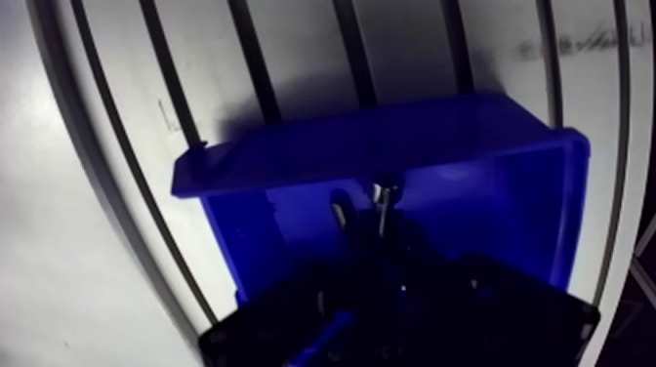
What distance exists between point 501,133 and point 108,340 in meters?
0.363

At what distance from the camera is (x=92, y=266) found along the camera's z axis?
25.6cm

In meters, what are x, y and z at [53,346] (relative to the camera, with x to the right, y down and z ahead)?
(-0.313, 0.191, 0.340)

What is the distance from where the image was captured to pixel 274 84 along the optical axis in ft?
0.605

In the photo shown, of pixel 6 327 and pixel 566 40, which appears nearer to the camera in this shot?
pixel 566 40

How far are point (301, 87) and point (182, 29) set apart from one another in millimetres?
72

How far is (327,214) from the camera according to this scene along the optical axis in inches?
8.33

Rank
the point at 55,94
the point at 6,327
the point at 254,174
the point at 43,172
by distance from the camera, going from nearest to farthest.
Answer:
1. the point at 254,174
2. the point at 55,94
3. the point at 43,172
4. the point at 6,327

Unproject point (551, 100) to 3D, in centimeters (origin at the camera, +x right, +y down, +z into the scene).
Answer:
(12.9, -4.8, 17.0)

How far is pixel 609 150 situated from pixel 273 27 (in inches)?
7.88

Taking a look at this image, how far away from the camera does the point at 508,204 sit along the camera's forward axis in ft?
0.605

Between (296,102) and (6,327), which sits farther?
(6,327)

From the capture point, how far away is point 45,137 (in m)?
0.205

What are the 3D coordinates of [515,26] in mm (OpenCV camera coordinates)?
(98, -78, 151)

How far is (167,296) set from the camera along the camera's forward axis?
26.6 centimetres

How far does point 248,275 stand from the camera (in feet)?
0.671

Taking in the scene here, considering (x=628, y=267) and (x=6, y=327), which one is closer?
(x=628, y=267)

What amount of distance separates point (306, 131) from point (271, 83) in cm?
3.6

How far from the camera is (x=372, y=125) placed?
0.509 ft

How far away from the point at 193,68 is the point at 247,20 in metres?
0.038

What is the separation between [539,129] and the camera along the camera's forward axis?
11.3cm

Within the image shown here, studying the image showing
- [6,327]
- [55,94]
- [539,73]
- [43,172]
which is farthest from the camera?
[6,327]

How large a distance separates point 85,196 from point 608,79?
0.332 meters
